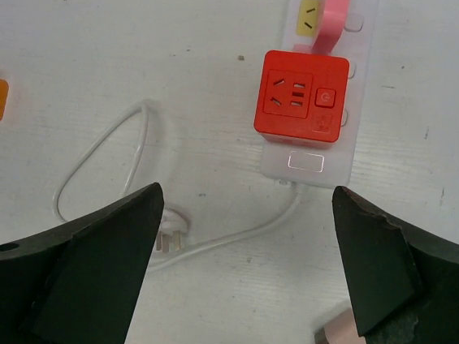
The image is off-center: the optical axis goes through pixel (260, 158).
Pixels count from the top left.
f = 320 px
the fingertips are the origin. camera axes are x right, y down, z forward. where is the white power strip, in millimetres?
43, -11, 124
Camera-frame coordinates of the pink adapter (x right, y down, z forward), in millimetres?
53, -109, 222
